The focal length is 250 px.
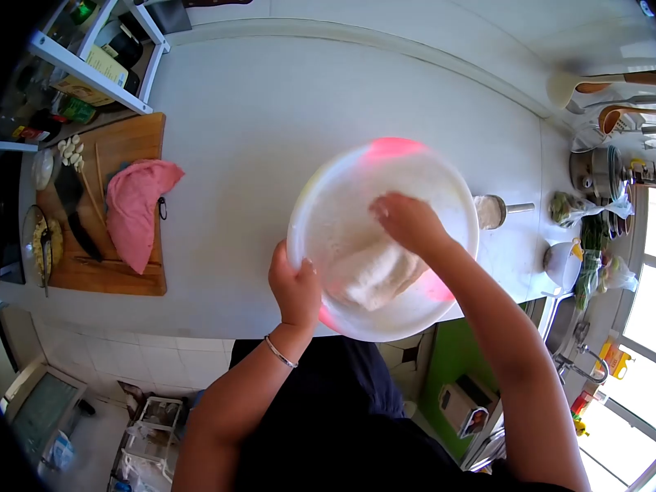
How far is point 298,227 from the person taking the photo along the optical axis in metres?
0.326

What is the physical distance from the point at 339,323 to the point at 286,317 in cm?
9.5

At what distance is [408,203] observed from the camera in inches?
13.07

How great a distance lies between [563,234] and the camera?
63.9 centimetres

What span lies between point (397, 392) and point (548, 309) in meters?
0.694

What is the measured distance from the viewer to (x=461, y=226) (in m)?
0.388

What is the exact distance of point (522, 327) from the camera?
0.667ft

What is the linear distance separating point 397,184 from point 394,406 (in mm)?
397

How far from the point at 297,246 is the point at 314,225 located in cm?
10.8

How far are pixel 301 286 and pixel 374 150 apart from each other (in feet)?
0.732

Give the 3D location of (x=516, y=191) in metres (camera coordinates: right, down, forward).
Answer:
(0.501, -0.153, 0.529)

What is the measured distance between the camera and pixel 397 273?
1.370 ft

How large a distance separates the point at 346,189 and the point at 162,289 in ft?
1.234

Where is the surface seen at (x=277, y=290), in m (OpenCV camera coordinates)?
(-0.064, 0.056, 0.311)

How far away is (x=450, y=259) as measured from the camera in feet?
0.935

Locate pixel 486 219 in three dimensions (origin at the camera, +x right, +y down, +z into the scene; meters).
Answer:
(0.339, -0.060, 0.464)

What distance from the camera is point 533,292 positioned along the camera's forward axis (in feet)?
1.912

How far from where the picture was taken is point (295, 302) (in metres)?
0.303
